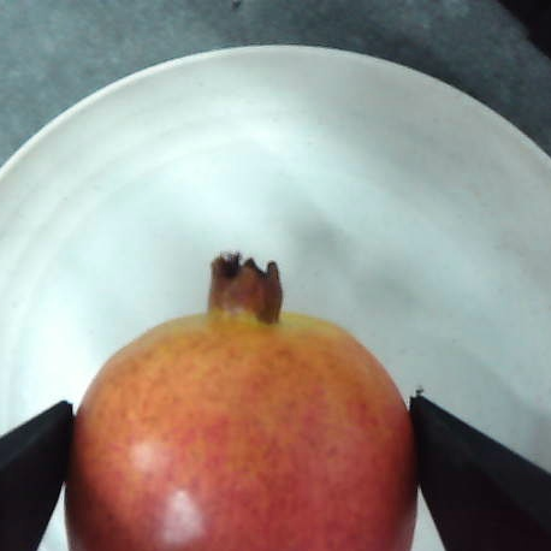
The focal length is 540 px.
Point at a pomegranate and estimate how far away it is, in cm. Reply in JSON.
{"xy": [243, 446], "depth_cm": 9.2}
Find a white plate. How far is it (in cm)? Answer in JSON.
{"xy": [448, 194], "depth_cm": 15.8}
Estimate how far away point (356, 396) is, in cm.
10.4
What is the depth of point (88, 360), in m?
0.17
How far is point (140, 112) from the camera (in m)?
0.15
